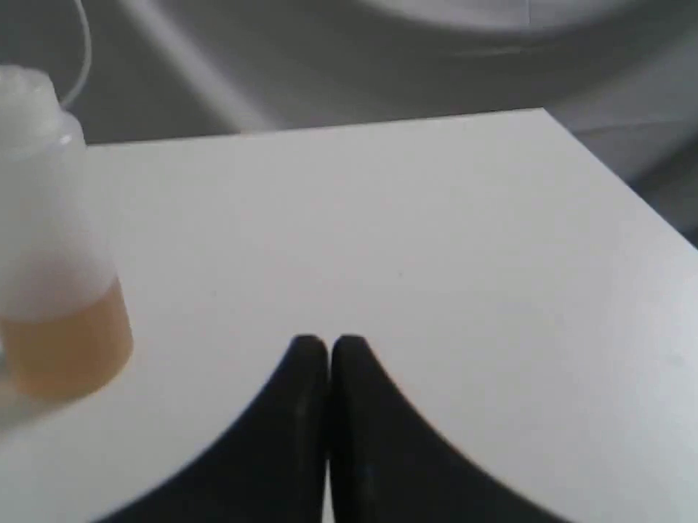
### What's the camera depth reading for the spot at x=247, y=249? [cm]
About 45.7 cm from the camera.

### Quick one: depth of the squeeze bottle near x=31, y=240? [cm]
28.6 cm from the camera.

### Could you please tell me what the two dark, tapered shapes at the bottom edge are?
The gripper's fingers

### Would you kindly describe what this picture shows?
A mostly bare white tabletop is seen past dark gripper fingers, with a translucent bottle of amber liquid at the left and grey material behind.

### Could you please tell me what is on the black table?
The table is actually white, and a translucent bottle is standing on it.

### Which is farther away in this picture, the spot at x=539, y=431 or the spot at x=510, y=200?
Probably the spot at x=510, y=200.

